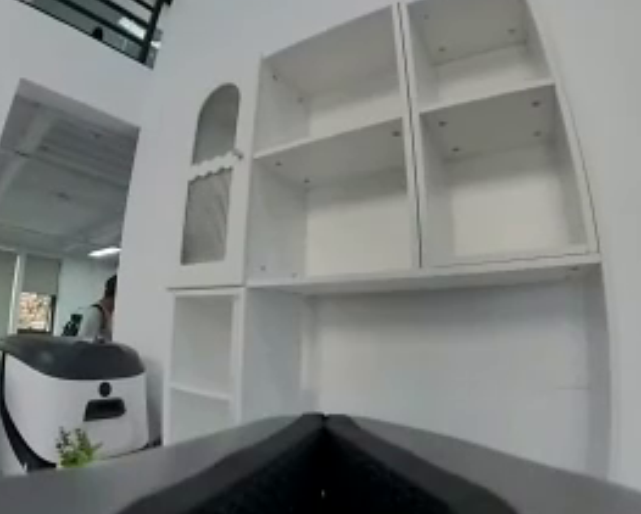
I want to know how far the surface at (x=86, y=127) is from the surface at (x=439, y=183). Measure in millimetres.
~2502 mm

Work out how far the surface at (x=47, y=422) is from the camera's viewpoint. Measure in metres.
~0.991 m

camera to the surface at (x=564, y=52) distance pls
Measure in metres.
~0.711 m

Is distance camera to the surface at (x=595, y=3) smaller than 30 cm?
no

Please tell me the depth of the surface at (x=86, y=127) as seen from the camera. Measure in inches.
~87.5 in

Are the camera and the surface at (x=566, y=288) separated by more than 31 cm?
yes

